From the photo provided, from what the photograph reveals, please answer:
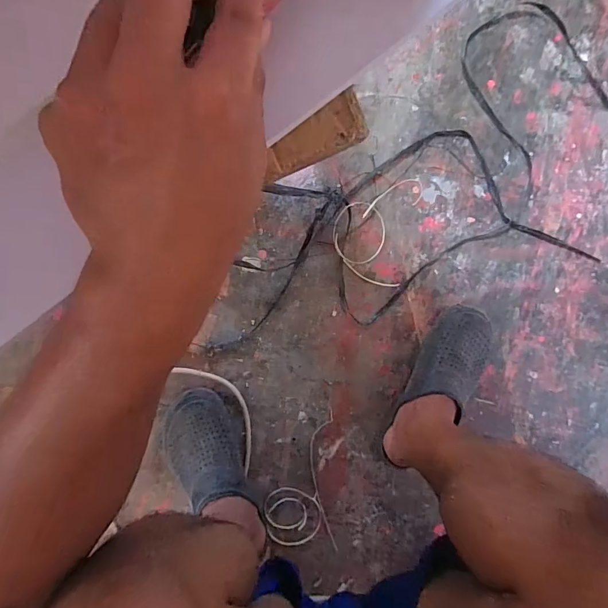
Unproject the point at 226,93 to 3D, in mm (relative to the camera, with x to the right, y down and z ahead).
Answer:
(-27, -75, 148)

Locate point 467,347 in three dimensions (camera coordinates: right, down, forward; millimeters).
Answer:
(246, 65, 626)

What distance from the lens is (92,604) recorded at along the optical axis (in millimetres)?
222

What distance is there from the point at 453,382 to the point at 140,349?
52.9 cm

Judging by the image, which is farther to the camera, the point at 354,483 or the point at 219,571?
the point at 354,483

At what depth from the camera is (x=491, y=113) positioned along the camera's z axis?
649 mm

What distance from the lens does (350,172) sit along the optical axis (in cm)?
63.4

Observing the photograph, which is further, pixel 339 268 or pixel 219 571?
pixel 339 268

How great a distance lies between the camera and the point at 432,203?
654mm

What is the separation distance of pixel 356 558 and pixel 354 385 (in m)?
0.29

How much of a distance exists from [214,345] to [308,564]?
384 mm

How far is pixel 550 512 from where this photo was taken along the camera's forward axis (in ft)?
0.96

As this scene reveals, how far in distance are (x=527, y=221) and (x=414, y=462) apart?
1.369ft

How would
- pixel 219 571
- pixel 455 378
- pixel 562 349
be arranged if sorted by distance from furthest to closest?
pixel 562 349 > pixel 455 378 > pixel 219 571

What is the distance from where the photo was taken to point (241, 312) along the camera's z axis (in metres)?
0.63

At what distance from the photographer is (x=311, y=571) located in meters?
0.67

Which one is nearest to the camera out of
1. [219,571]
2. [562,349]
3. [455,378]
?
[219,571]

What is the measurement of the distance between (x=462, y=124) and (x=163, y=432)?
64.9cm

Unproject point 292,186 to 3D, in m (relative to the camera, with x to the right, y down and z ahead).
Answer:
(-0.018, -0.176, 0.621)

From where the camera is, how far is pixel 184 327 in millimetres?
206

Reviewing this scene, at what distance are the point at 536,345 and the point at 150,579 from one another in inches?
25.84

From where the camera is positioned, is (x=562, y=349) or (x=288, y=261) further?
(x=562, y=349)

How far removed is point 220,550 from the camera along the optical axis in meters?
0.31
